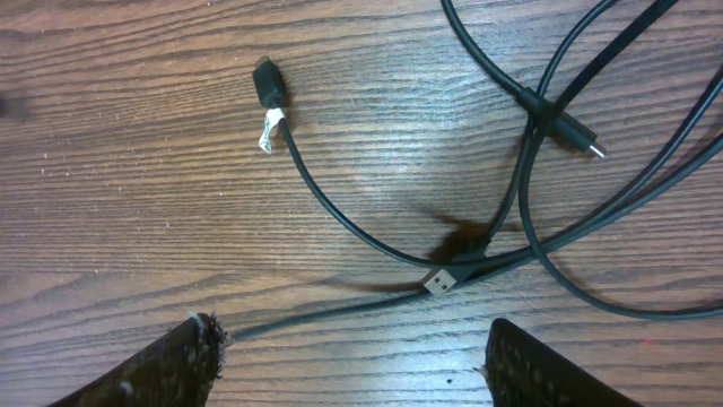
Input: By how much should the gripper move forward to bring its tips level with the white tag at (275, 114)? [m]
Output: around 0.101 meters
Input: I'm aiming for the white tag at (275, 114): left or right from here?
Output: left
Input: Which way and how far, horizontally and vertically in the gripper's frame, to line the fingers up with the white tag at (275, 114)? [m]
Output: left: 0.040 meters, up: 0.037 meters
